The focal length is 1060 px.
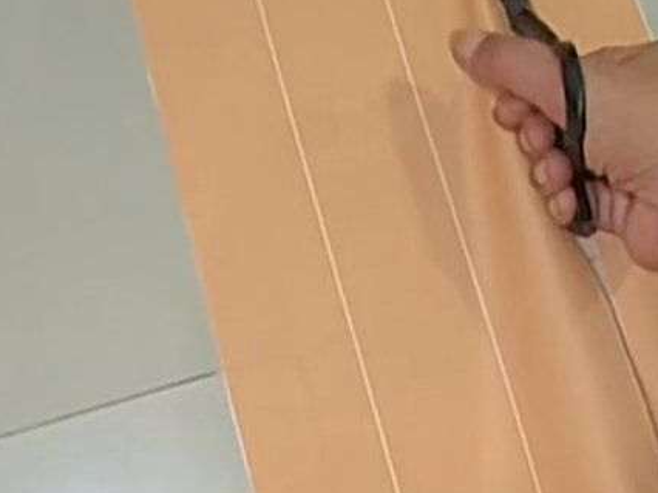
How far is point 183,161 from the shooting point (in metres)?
0.500

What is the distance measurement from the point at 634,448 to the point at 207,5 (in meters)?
0.282

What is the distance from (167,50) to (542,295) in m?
0.211

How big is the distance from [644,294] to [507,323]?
2.53 inches

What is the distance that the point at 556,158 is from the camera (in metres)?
0.437

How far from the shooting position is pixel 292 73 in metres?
0.505

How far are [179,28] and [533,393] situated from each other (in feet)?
0.779

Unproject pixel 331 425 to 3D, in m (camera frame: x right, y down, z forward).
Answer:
(0.001, 0.079, 0.474)

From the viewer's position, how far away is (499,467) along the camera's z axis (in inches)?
18.11

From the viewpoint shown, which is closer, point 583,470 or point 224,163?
point 583,470

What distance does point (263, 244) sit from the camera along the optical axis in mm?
489

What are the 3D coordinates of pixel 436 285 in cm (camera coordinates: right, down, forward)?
(4.9, 1.7, 48.2)

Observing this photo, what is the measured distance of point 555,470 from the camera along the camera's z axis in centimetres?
45.1

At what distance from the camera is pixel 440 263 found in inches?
19.03

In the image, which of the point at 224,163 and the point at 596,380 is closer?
the point at 596,380

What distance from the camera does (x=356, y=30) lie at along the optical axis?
0.509 m

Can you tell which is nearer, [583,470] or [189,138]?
[583,470]

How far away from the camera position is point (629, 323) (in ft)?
1.555

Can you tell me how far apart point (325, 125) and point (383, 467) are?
158mm

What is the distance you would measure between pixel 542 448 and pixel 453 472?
4.0 cm

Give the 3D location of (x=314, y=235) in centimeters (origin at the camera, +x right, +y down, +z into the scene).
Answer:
(-0.7, -0.5, 49.0)
